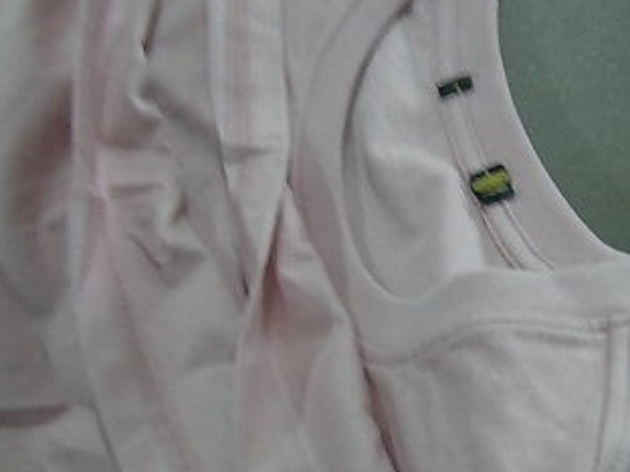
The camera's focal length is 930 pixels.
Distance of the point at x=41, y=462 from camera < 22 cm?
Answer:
no
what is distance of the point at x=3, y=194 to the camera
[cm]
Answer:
roughly 34.8 cm
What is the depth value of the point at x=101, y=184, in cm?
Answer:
roughly 34.2 cm
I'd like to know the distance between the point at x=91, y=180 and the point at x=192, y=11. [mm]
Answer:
roughly 73 mm
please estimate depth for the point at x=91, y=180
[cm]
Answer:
roughly 34.1 cm
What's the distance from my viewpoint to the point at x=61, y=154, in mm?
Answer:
roughly 352 mm
